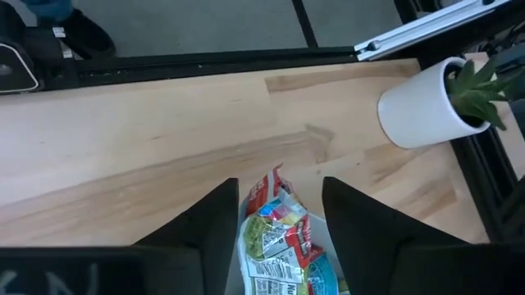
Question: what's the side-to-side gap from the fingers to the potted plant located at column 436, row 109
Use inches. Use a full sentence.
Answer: Relative to the jaws, the side-to-side position of the potted plant located at column 436, row 109 is 5.8 inches to the right.

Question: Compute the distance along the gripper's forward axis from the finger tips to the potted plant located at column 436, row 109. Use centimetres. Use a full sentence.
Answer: Along the tool axis, the potted plant located at column 436, row 109 sits beyond the tool tip by 13.8 centimetres.

